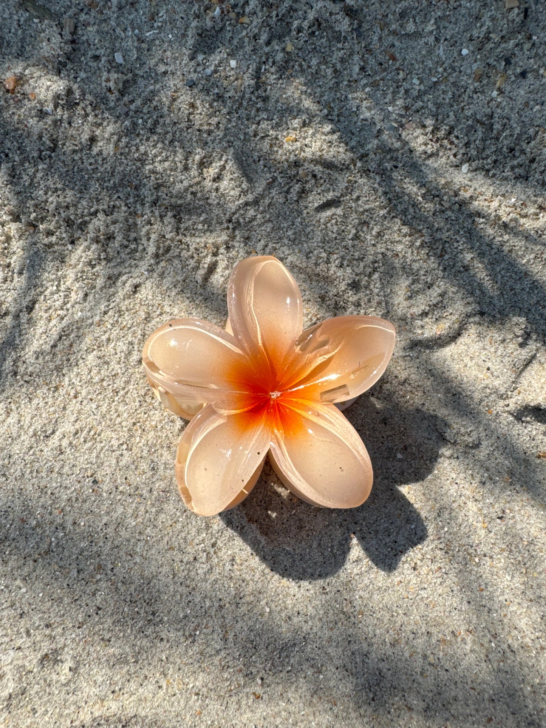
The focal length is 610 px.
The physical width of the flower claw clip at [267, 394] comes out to 72mm.
